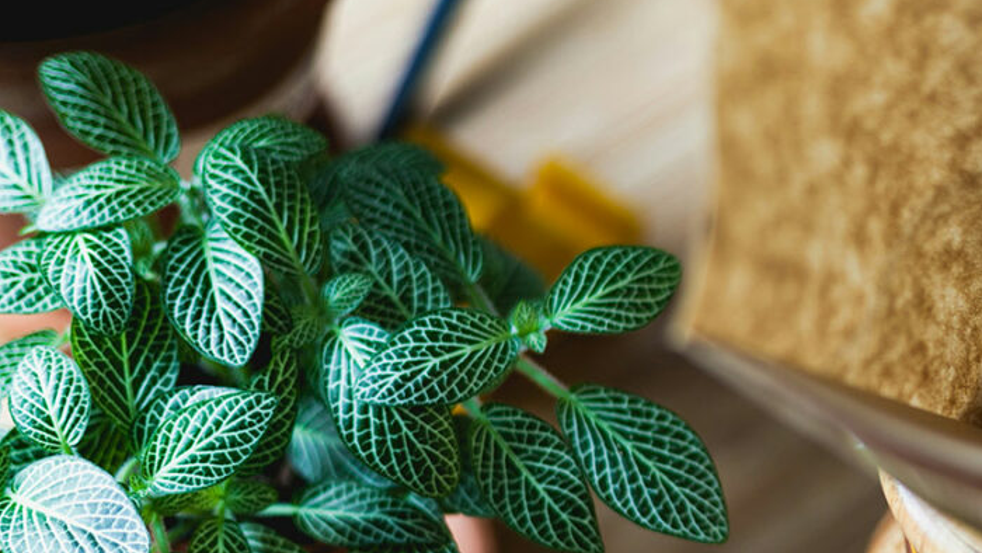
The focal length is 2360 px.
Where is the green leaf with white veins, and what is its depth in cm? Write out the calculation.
Location: (383, 424)
Edges: (330, 341), (444, 494)
Span in pixels = √((444 − 330)² + (494 − 341)²) = 191 px
Physical span ≈ 4.0 cm
Depth = focal length × physical span ÷ span in pixels = 2360 × 4.0 ÷ 191 = 49.4 cm
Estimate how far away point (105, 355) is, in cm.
49.9
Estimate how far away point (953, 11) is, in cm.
47.3
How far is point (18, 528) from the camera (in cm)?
48.2
